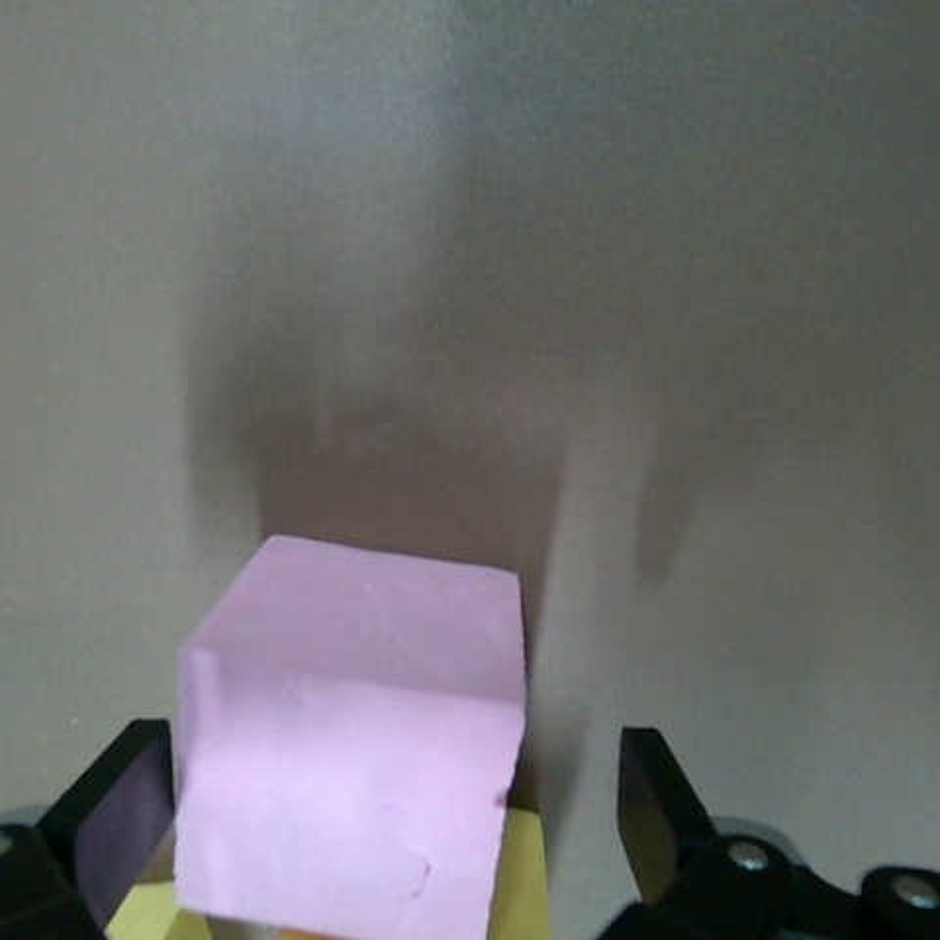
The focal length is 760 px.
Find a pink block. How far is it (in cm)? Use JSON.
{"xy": [353, 680], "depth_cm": 13.5}
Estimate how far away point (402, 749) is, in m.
0.14
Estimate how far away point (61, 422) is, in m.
0.19
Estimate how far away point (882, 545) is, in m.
0.18
